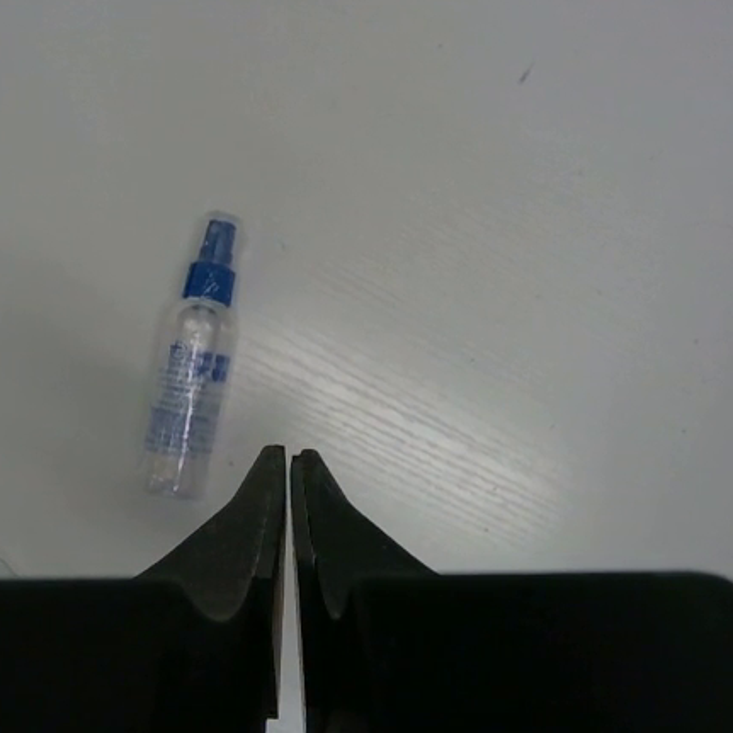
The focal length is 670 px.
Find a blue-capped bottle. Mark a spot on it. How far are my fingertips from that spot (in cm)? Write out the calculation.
Where the fingertips would meet: pixel (287, 464), depth ≈ 14.9 cm
Blue-capped bottle: pixel (194, 354), depth ≈ 29.7 cm
Ahead = object depth − fingertip depth = 29.7 − 14.9 = 14.8 cm
Right of the fingertips ≈ -4.4 cm
Down from the fingertips ≈ -2.7 cm
Total distance = √(ahead² + right² + down²) = √(14.8² + (-4.4)² + (-2.7)²) = 15.7 cm
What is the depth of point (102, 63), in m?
0.330
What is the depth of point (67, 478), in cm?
31.6
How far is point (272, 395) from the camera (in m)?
0.323
